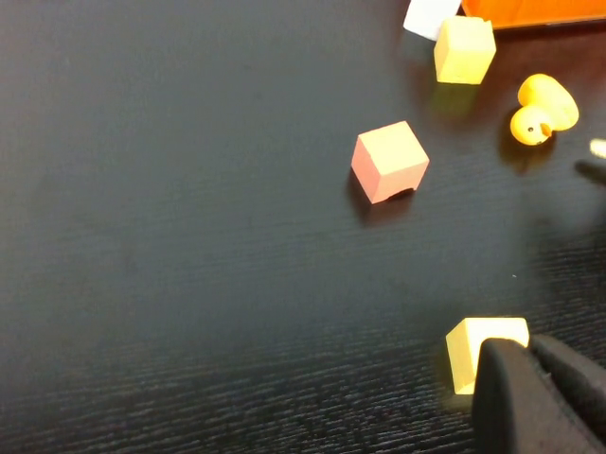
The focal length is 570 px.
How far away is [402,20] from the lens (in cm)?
52.4

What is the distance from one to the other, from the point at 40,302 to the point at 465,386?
0.27 m

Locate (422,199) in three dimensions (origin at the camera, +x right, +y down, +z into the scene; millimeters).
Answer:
(91, -27, 424)

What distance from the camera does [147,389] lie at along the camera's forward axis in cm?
34.2

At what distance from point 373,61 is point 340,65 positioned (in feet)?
0.10

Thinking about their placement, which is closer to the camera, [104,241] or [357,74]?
[104,241]

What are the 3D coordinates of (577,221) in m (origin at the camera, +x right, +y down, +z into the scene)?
(0.201, -0.009, 0.418)

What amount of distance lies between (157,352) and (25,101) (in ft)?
0.78

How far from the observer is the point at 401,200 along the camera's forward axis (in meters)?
0.42

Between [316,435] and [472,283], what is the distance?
5.78 inches

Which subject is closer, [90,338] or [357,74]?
[90,338]

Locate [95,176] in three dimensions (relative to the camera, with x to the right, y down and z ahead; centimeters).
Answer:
(-14.9, -4.3, 41.8)

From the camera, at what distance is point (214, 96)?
464 millimetres

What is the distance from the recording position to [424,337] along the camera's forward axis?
1.206ft

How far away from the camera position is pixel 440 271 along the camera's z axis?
1.288ft

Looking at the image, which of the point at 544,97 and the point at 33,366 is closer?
the point at 33,366

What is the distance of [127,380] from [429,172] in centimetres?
26.0

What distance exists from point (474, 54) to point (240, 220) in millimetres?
233

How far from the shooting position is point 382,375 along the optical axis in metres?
0.35

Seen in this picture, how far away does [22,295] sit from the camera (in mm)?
369

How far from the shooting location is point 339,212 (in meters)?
0.41
